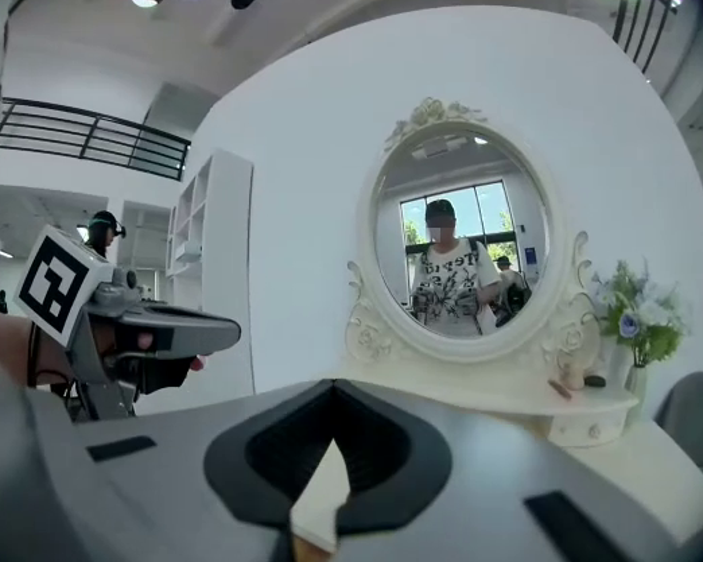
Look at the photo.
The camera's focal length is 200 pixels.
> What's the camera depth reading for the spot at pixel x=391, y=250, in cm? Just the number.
57.4
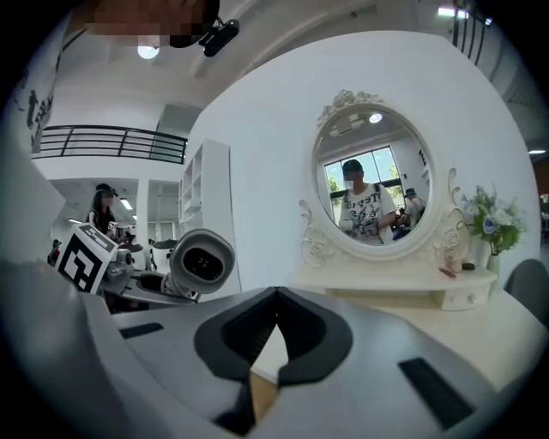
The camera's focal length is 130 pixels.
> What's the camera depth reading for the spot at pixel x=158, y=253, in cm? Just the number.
151.7
